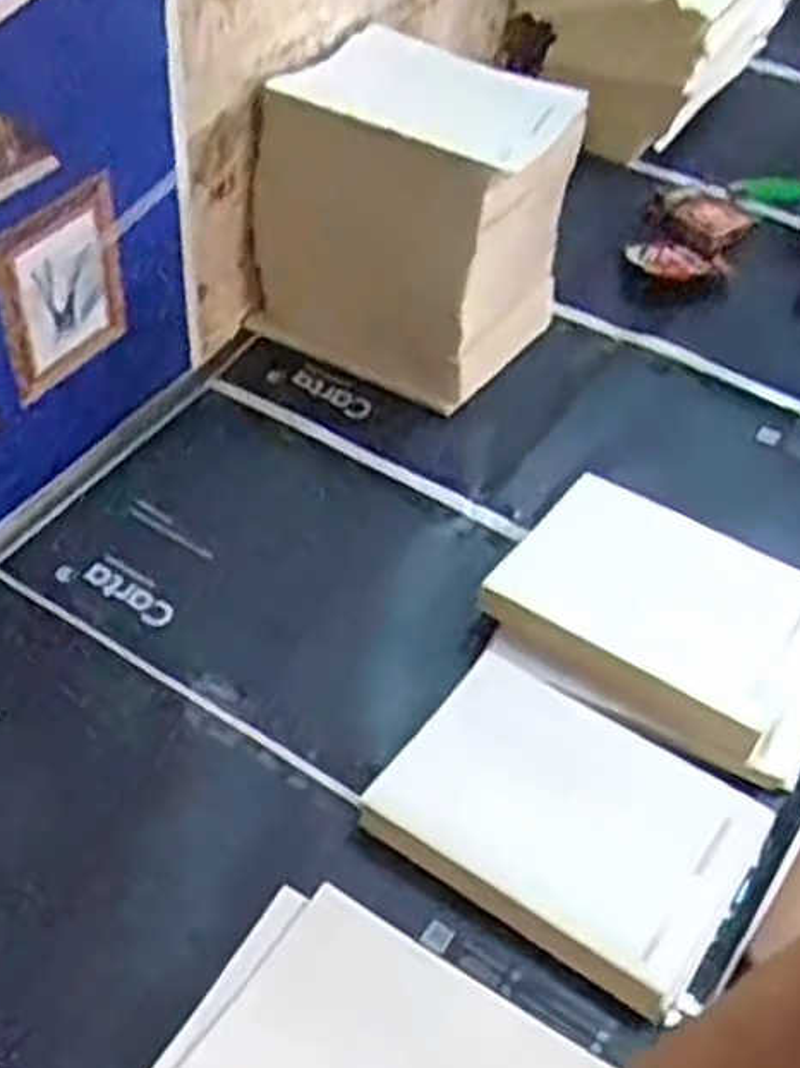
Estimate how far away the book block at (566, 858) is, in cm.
82.2
